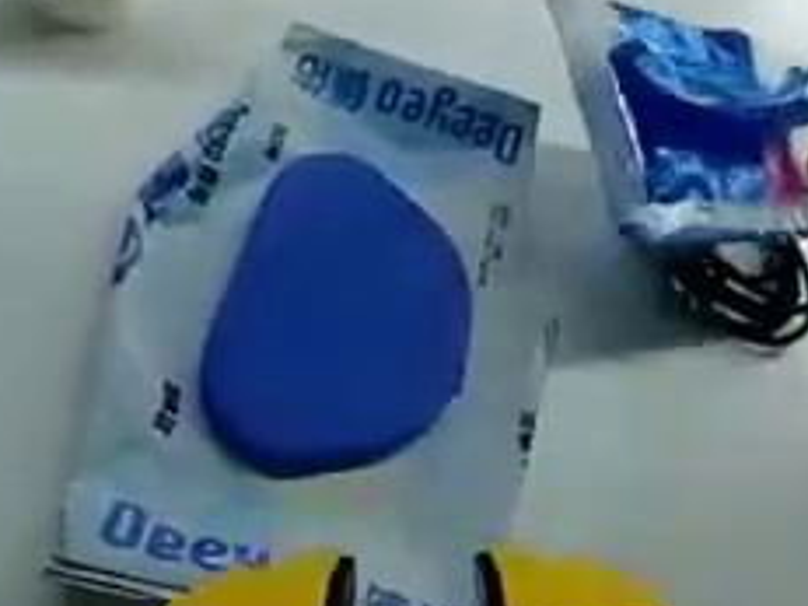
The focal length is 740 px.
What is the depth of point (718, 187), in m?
0.250
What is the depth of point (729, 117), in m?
0.261
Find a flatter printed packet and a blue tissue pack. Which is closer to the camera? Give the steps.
Flatter printed packet: at (166, 513), depth ≈ 15.3 cm
Blue tissue pack: at (701, 127), depth ≈ 25.6 cm
Comparison: 15.3 < 25.6
Closer to the camera: flatter printed packet
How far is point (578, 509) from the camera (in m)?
0.209
